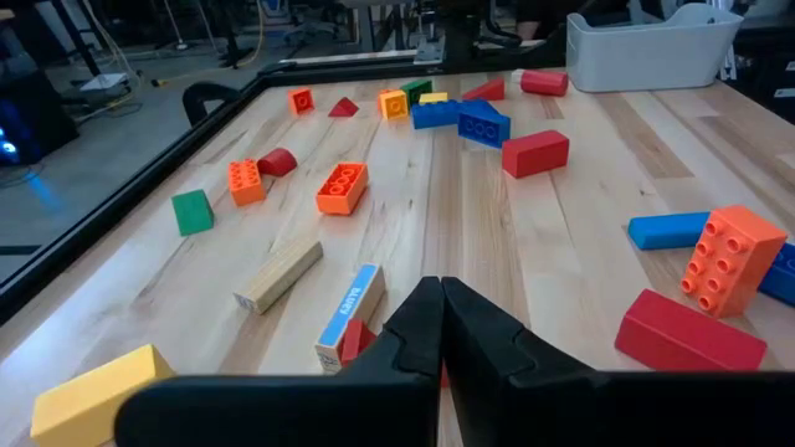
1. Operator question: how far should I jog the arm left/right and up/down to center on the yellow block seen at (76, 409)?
Left 0.18 m, down 0.11 m.
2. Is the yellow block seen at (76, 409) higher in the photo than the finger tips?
No.
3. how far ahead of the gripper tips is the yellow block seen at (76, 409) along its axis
0.07 m.
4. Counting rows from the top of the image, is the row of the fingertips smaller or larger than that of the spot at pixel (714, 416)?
Smaller.
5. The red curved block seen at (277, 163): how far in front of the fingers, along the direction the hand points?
0.36 m.
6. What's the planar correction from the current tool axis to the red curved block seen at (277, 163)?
Left 0.15 m, down 0.03 m.
